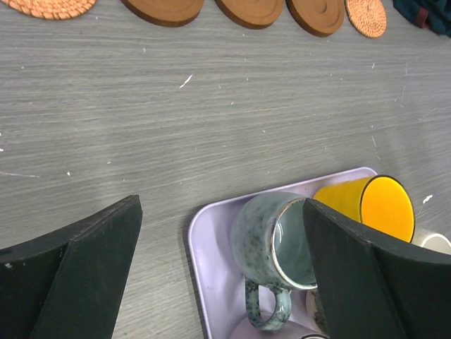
**Question:** How far forward must the end effector still travel before its fingertips draw even with the wood disc at (170, 13)?
**Answer:** Around 0.255 m

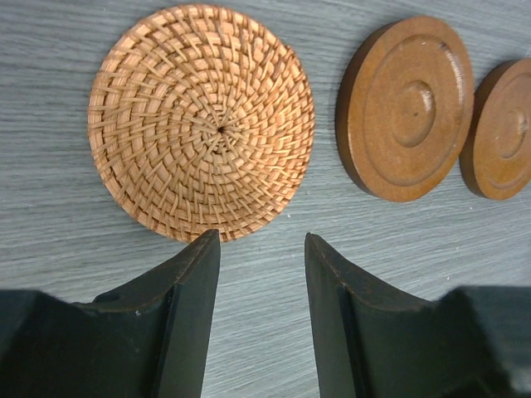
**Question:** How far forward must the end effector still travel before its fingertips draw even with the wooden coaster at (406, 99)?
**Answer:** Around 0.092 m

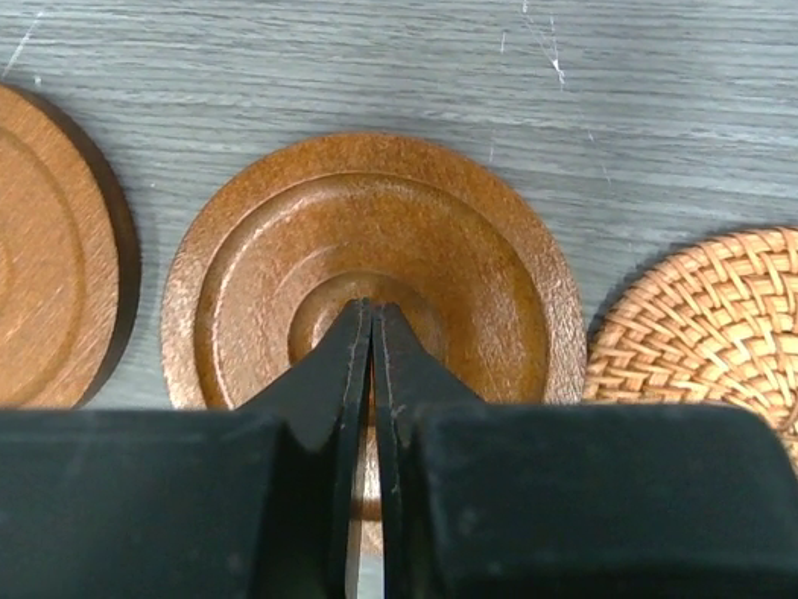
**Question:** How far forward must the end effector still travel before its fingertips draw even with the wooden coaster at (342, 218)?
**Answer:** Around 0.018 m

